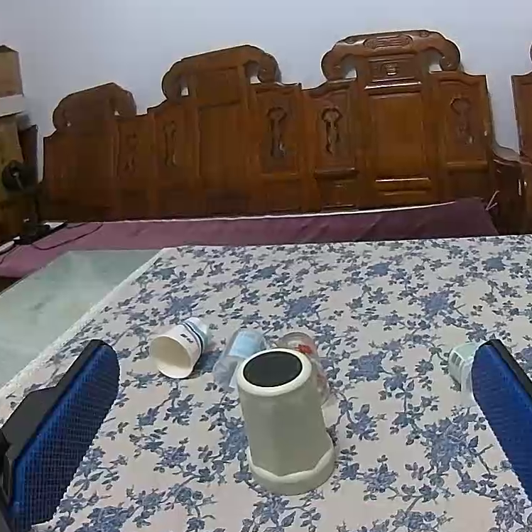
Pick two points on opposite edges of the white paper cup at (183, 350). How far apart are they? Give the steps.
Physical size ~ 6.6 cm
Edge pixels: (170, 327), (193, 368)
Size in the image = sqrt((193 - 170)**2 + (368 - 327)**2) = 47 px
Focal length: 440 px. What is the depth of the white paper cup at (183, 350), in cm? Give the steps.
Depth = focal length * physical size / size in the image = 440 * 6.6 / 47 = 61.8 cm
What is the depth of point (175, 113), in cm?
180.8
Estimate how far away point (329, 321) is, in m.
0.69
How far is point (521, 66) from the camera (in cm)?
142.2
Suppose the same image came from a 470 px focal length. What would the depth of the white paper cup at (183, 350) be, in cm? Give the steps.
Depth = focal length * physical size / size in the image = 470 * 6.6 / 47 = 66.0 cm
